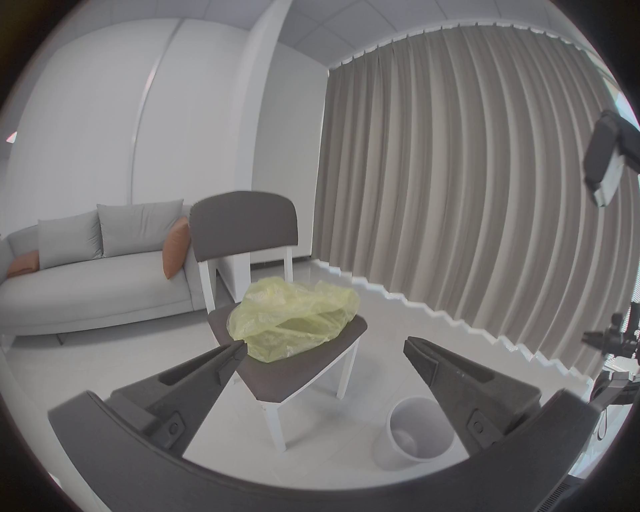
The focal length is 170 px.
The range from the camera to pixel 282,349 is 0.349 meters.
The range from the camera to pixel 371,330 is 1.116 meters.
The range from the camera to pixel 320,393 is 0.650 meters.
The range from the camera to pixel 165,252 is 0.729 meters.
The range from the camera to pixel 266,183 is 1.815 meters.
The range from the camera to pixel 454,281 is 1.196 meters.
